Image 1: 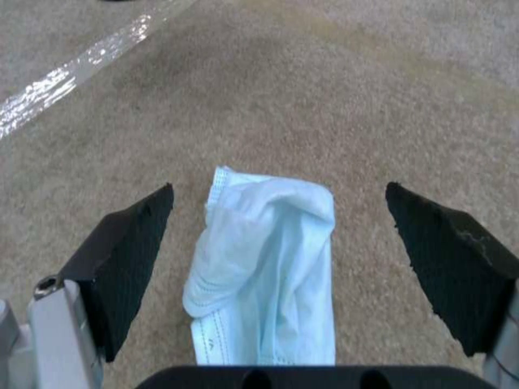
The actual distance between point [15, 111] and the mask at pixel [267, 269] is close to 277 mm.
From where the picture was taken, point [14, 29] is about 325 mm away.
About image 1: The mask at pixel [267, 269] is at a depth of 147 mm.
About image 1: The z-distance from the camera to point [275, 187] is 133 mm.
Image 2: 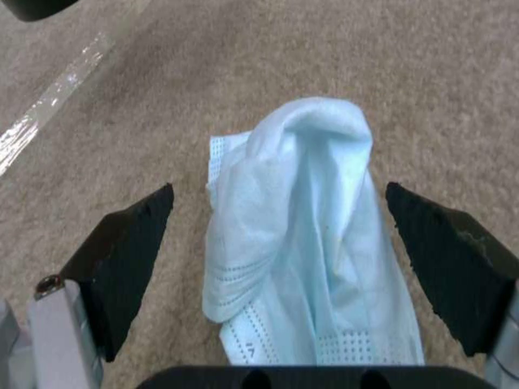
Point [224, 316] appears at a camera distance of 98 mm.
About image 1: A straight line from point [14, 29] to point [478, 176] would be 512 mm long.
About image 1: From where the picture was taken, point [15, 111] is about 252 mm away.
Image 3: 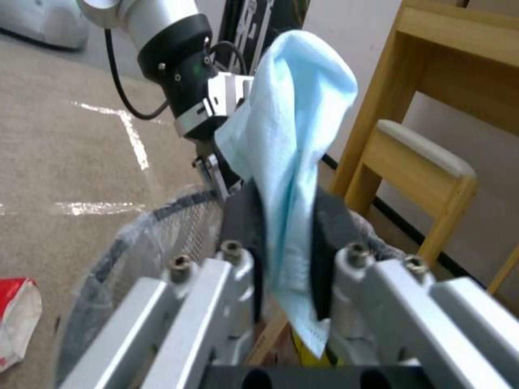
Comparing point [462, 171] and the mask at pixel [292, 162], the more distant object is point [462, 171].
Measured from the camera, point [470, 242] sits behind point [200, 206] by 1066 mm.
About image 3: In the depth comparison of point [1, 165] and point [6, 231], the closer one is point [6, 231].
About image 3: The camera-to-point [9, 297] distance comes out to 397 mm.
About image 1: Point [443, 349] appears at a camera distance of 151 mm.
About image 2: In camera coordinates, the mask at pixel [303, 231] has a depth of 113 mm.
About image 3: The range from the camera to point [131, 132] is 1112 mm.
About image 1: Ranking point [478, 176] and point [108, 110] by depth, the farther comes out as point [108, 110].
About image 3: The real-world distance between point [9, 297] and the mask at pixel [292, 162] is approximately 507 mm.
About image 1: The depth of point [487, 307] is 74 mm.
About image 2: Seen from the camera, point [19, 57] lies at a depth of 330 mm.
